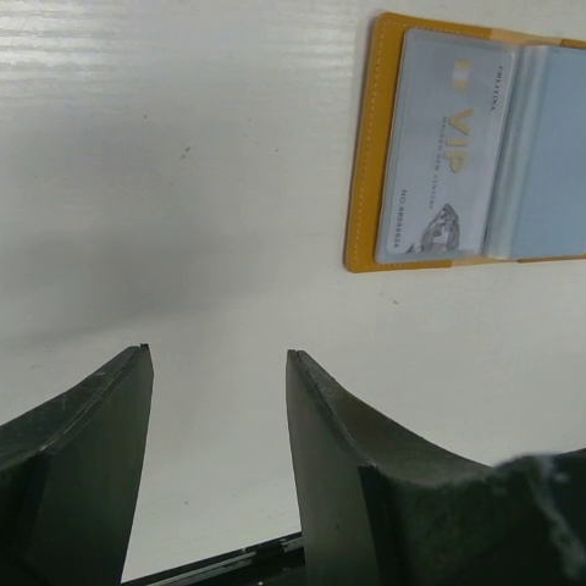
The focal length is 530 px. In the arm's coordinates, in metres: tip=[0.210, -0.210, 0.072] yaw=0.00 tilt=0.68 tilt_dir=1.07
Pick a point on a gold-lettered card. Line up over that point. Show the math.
Gold-lettered card: at (497, 158)
Going straight down, the gripper lands at: (166, 294)
Error right in the image ≈ 0.152 m
Error up in the image ≈ 0.050 m
Image right, in the arm's axes = (cos(yaw), sin(yaw)) = (cos(0.00), sin(0.00)) = (1.000, 0.000)
Image up, in the arm's axes = (-sin(yaw), cos(yaw)) = (0.000, 1.000)
Move = error right · image right + error up · image up = 0.152 · (1.000, 0.000) + 0.050 · (0.000, 1.000) = (0.152, 0.050) m
New position = tip + move = (0.210, -0.210) + (0.152, 0.050) = (0.362, -0.160) m
Length of the move = √(0.152² + 0.050²) = 0.160 m
Lined up already (within 0.02 m)? 0.160 ≥ 0.02, so no
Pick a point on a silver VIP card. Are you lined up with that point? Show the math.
Silver VIP card: at (457, 67)
Going straight down, the gripper lands at: (166, 294)
Error right in the image ≈ 0.123 m
Error up in the image ≈ 0.086 m
Image right, in the arm's axes = (cos(yaw), sin(yaw)) = (cos(0.00), sin(0.00)) = (1.000, 0.000)
Image up, in the arm's axes = (-sin(yaw), cos(yaw)) = (0.000, 1.000)
Move = error right · image right + error up · image up = 0.123 · (1.000, 0.000) + 0.086 · (0.000, 1.000) = (0.123, 0.086) m
New position = tip + move = (0.210, -0.210) + (0.123, 0.086) = (0.333, -0.124) m
Length of the move = √(0.123² + 0.086²) = 0.150 m
Lined up (within 0.02 m)? 0.150 ≥ 0.02, so no
